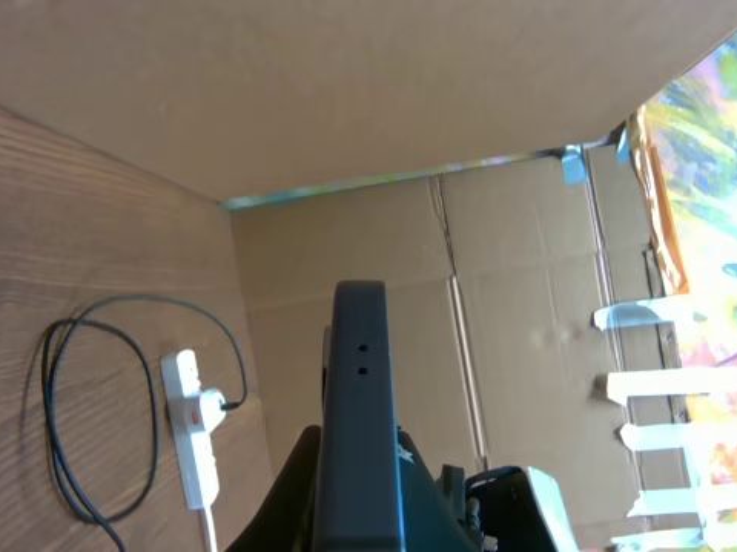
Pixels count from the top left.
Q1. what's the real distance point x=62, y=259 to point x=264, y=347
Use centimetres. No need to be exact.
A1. Around 59 cm.

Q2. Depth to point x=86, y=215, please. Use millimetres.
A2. Around 534 mm.

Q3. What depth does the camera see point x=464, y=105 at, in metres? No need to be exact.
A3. Around 0.65 m.

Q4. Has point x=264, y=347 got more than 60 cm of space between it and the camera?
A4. Yes.

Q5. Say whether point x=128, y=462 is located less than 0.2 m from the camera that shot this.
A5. No.

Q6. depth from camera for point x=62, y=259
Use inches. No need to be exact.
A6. Around 19 in.

